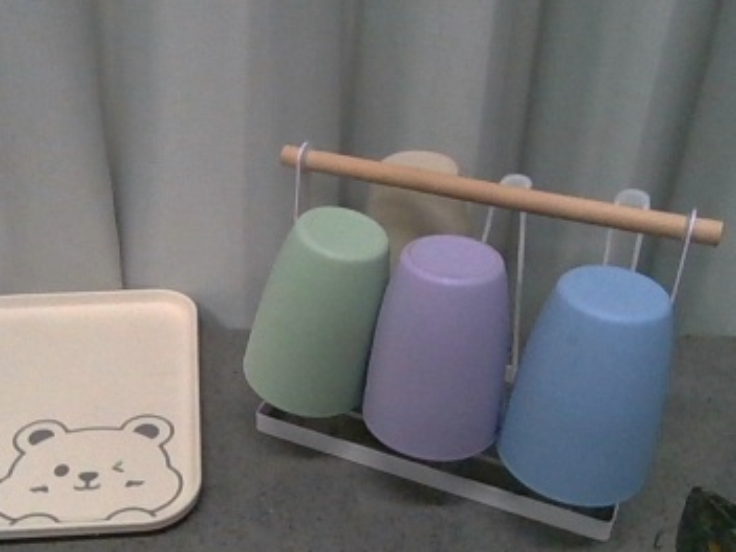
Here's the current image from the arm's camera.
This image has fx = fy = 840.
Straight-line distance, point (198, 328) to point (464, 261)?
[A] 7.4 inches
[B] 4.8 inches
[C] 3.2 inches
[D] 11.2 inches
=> [D] 11.2 inches
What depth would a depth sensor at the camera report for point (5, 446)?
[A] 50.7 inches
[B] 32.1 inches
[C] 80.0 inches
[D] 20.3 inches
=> [D] 20.3 inches
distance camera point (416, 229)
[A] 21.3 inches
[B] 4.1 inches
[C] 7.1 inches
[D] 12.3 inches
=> [A] 21.3 inches
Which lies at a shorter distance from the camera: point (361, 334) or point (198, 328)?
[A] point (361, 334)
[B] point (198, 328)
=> [A] point (361, 334)
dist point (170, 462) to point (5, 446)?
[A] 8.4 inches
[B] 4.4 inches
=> [B] 4.4 inches
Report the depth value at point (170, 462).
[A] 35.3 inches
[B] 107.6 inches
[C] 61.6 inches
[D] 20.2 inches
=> [D] 20.2 inches
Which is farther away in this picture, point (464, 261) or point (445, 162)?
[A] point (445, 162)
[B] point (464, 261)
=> [A] point (445, 162)
